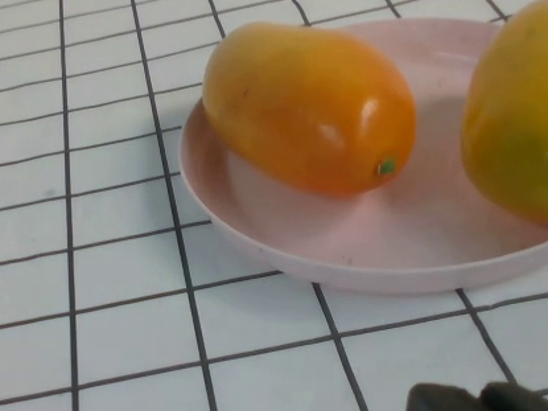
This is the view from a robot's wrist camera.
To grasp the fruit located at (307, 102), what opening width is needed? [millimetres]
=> 64 mm.
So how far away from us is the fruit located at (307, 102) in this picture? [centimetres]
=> 29.8 cm.
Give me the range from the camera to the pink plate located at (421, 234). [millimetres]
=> 305 mm.
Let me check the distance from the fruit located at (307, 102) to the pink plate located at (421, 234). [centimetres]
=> 6.7 cm.
